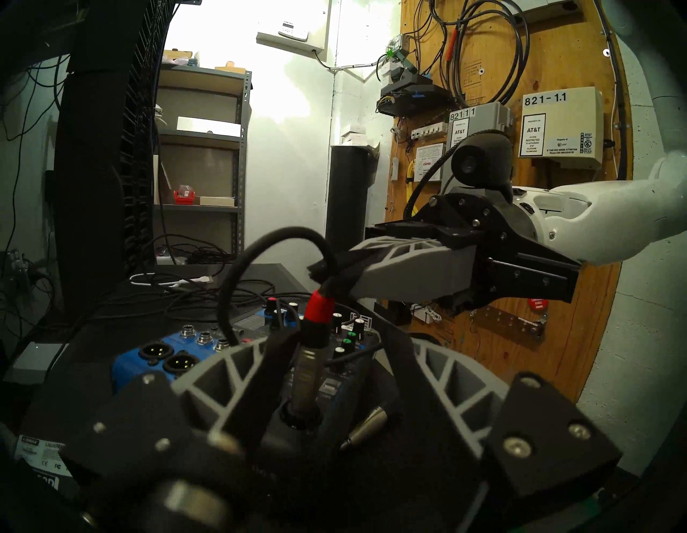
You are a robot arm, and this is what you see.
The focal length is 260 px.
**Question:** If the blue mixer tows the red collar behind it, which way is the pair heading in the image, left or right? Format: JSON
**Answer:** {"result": "left"}

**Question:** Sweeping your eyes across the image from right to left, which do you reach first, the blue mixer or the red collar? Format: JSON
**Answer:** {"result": "the red collar"}

